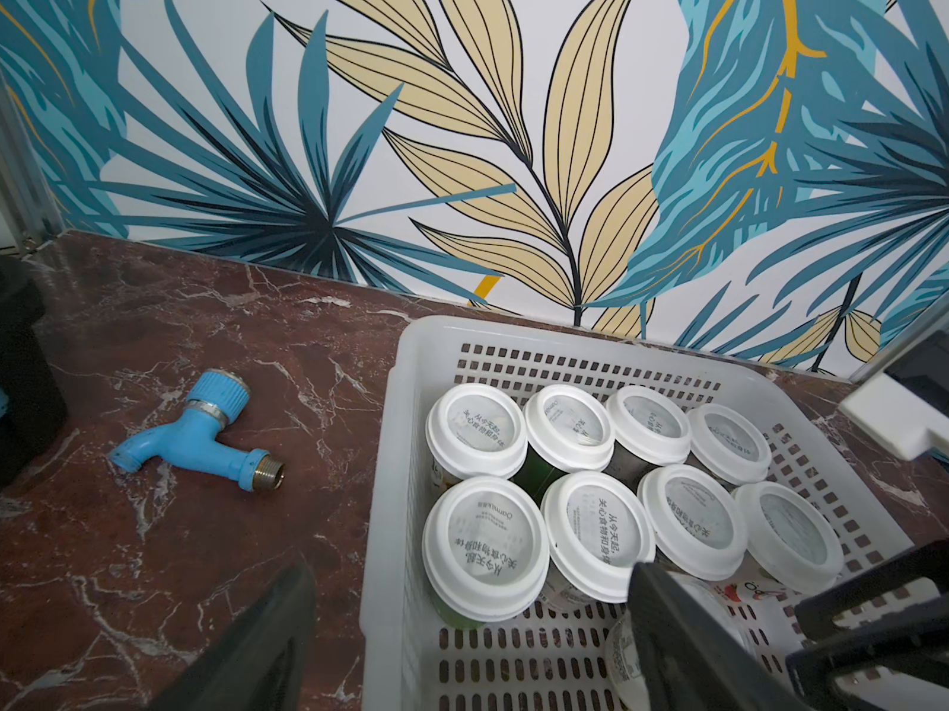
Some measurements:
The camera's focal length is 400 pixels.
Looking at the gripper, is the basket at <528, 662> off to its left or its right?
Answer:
right
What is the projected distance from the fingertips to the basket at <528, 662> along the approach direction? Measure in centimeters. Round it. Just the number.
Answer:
8
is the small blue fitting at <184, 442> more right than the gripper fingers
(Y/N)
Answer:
N
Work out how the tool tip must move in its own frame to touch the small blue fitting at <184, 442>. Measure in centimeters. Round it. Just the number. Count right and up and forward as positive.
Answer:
[-20, -9, 16]
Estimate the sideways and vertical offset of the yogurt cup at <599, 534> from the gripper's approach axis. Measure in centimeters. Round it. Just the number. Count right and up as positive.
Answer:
[8, -12]
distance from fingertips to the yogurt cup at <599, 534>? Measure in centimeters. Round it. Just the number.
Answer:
18
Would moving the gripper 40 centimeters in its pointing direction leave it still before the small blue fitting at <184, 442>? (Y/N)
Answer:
N
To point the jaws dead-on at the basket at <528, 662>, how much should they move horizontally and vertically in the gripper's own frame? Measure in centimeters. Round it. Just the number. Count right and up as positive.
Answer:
[4, -19]
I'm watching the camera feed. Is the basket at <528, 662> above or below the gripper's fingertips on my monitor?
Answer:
below
